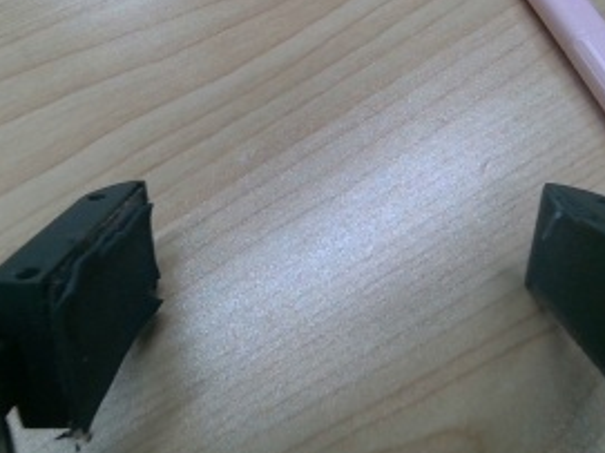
> Estimate depth: point (583, 367).
A) 16.9 centimetres
B) 5.6 centimetres
C) 9.7 centimetres
D) 29.4 centimetres
C
> Estimate depth: point (242, 3).
A) 29.6 centimetres
B) 63.9 centimetres
C) 13.7 centimetres
D) 6.4 centimetres
C
> Estimate depth: point (563, 175).
A) 16.7 centimetres
B) 11.5 centimetres
B
> Estimate depth: point (12, 362).
A) 2.4 centimetres
B) 3.9 centimetres
C) 6.5 centimetres
D) 1.4 centimetres
C
> Estimate depth: point (592, 378).
A) 16.7 centimetres
B) 9.6 centimetres
B
> Estimate depth: point (601, 83).
A) 6.6 centimetres
B) 3.5 centimetres
C) 22.7 centimetres
D) 12.2 centimetres
D
